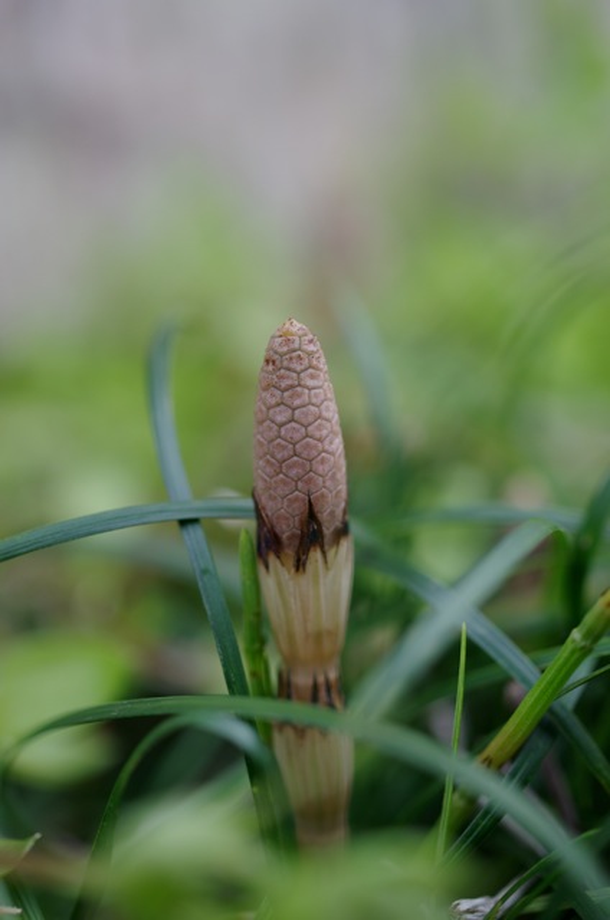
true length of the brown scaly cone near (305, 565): 6.8cm
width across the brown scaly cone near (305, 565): 1.2cm
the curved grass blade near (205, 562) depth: 21.9cm
